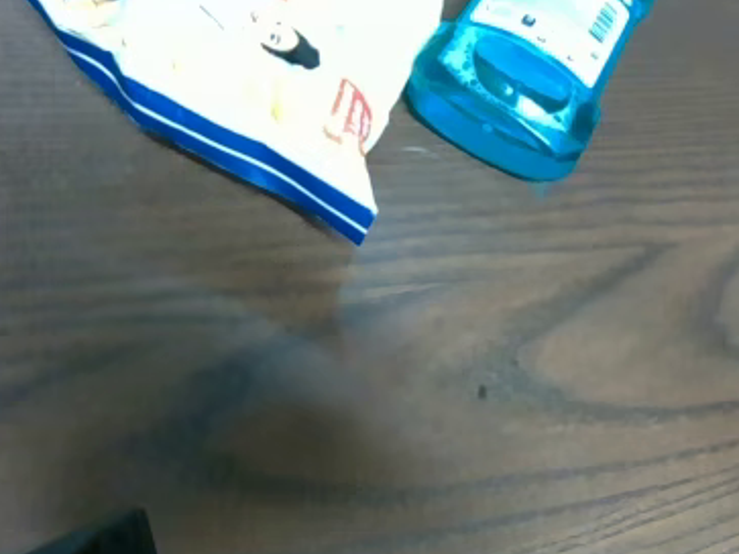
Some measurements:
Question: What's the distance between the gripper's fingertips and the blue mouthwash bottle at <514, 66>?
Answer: Approximately 0.21 metres.

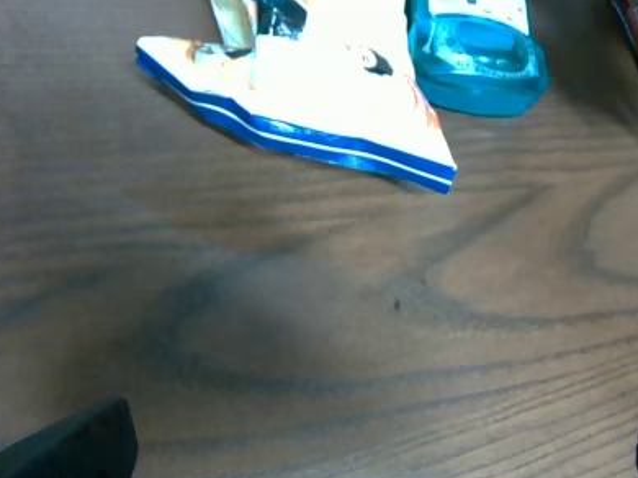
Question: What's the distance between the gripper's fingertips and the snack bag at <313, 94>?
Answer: Approximately 0.16 metres.

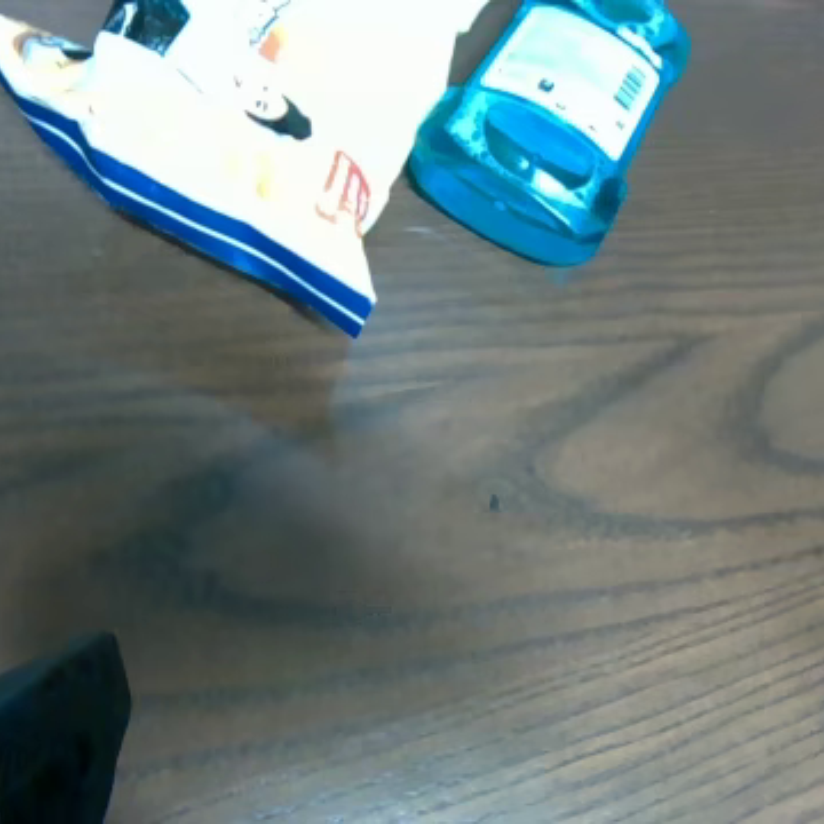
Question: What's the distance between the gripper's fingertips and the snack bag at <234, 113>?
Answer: Approximately 0.17 metres.

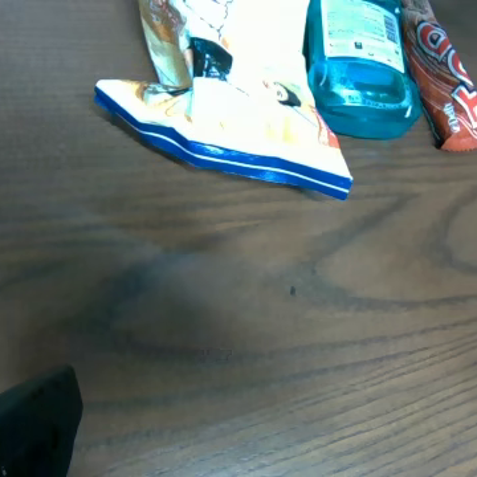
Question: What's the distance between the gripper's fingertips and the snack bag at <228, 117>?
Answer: Approximately 0.16 metres.

